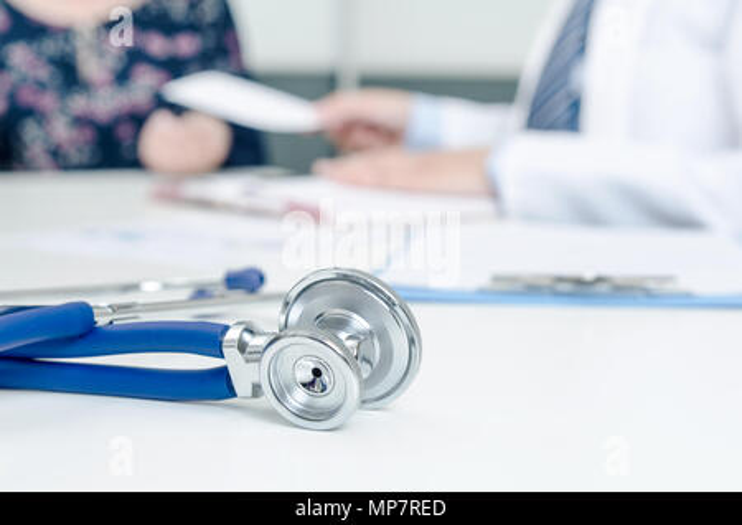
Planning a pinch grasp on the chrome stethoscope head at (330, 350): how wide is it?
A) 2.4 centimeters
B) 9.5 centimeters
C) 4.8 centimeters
C

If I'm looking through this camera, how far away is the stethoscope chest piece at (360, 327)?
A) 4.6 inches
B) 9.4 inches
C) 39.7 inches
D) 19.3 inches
D

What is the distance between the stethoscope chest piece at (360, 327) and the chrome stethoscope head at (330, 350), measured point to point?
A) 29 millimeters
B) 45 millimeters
A

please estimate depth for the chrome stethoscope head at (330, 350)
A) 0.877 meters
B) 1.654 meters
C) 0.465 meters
C

